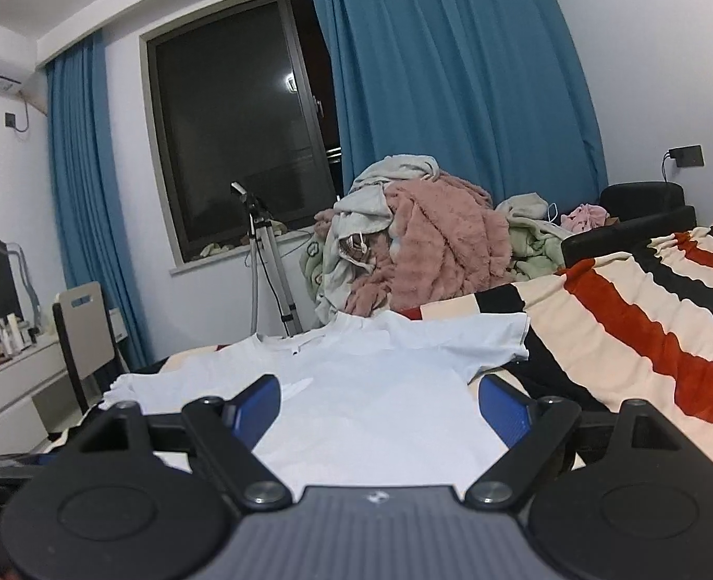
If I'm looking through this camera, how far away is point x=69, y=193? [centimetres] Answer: Point x=69, y=193 appears at a camera distance of 169.6 cm.
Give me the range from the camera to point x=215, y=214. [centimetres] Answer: Point x=215, y=214 lies at roughly 197.2 cm from the camera.
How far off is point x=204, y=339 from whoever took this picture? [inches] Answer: Point x=204, y=339 lies at roughly 77.6 in from the camera.
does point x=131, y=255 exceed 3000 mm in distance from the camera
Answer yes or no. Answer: No
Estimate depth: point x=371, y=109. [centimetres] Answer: Point x=371, y=109 lies at roughly 170.2 cm from the camera.
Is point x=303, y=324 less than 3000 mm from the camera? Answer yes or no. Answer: Yes
